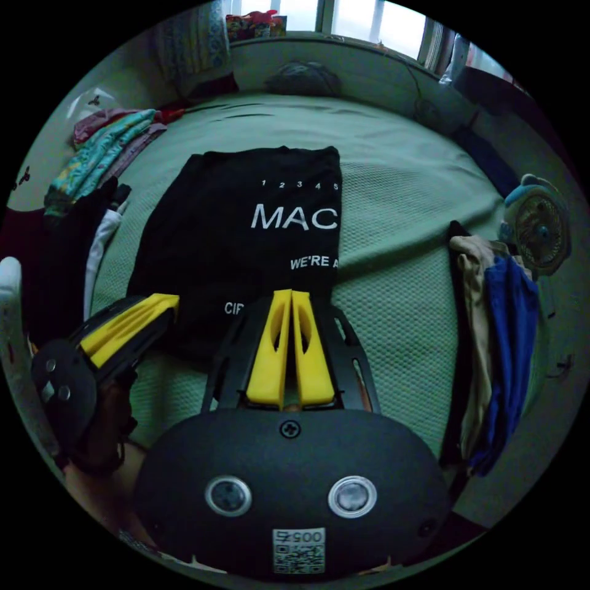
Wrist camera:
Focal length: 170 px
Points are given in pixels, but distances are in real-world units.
Input: How far is point (356,239) from point (386,319)?
Output: 4.1 inches.
Input: Find out if point (318,236) is farther than 9.3 inches from the camera
Answer yes or no.
Output: No.
Input: For the log: distance between point (218,260) and point (156,372)?
Output: 6.2 inches.
Input: How far from the camera would you say point (357,255) is?
Output: 7.5 inches.
Input: From this vantage point, how far off is point (386,319)?
Output: 7.1 inches.
